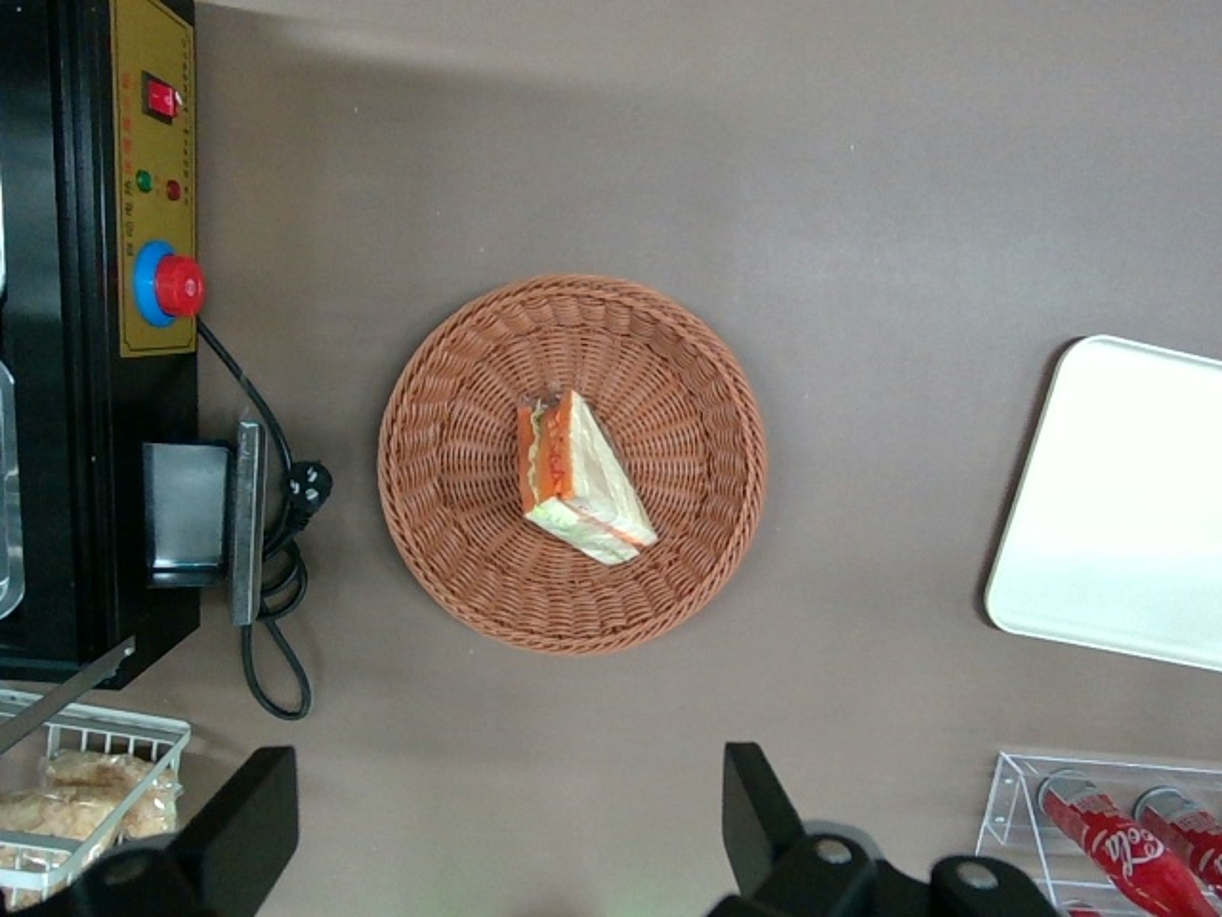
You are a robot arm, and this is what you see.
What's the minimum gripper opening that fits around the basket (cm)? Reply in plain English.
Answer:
About 29.2 centimeters across.
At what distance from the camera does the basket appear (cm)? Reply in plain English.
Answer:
Roughly 57.8 centimeters.
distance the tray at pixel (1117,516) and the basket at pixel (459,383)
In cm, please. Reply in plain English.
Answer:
My estimate is 57.6 centimeters.
